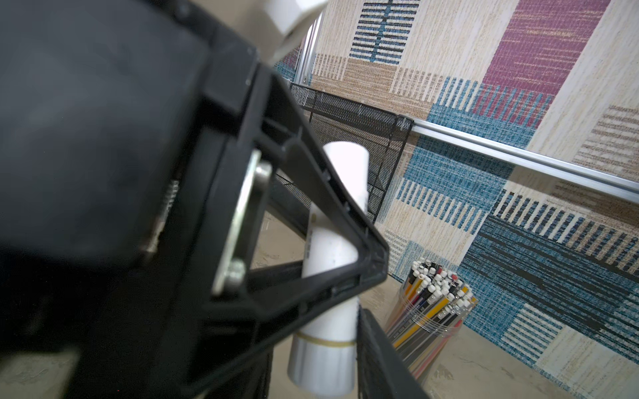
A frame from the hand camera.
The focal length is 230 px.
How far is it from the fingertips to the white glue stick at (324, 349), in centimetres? 1.7
